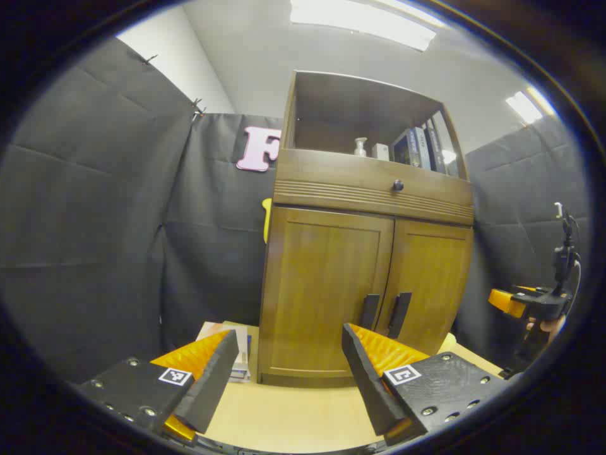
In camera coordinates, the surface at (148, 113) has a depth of 0.61 meters.
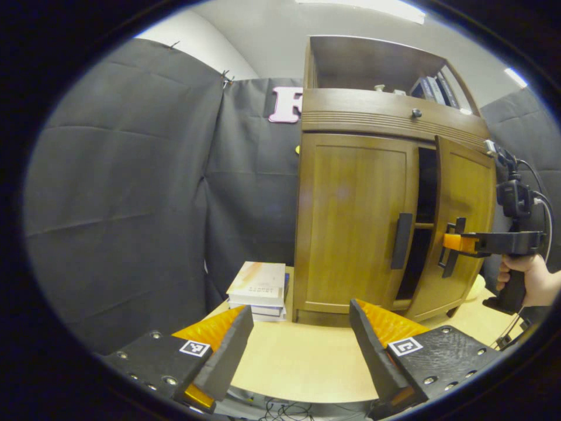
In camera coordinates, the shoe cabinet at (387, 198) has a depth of 0.38 meters.
